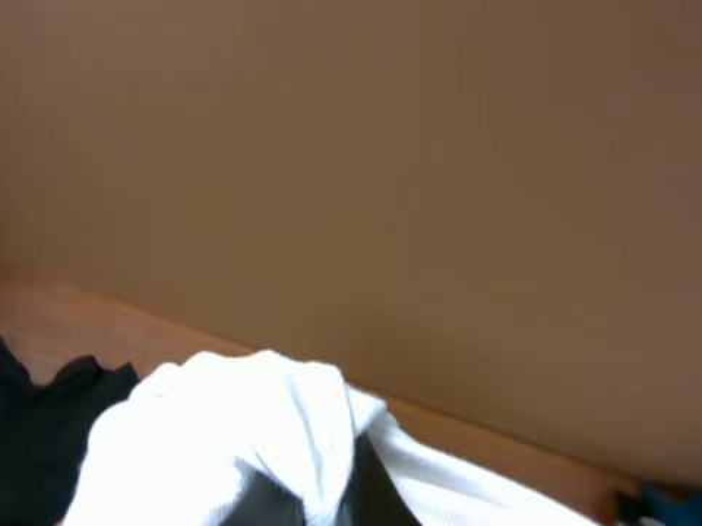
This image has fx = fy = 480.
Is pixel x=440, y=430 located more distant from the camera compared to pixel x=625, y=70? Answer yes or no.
yes
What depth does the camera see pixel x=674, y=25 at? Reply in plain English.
Its depth is about 381 mm.
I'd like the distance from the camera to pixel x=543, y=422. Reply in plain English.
Roughly 744 mm from the viewpoint.
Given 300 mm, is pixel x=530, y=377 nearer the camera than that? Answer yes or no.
no
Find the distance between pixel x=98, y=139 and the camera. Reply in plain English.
I'd say 527 mm.
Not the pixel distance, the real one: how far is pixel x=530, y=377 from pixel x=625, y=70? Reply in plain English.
Somewhere around 422 mm.
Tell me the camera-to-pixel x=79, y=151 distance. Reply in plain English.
The camera is 541 mm from pixel x=79, y=151.
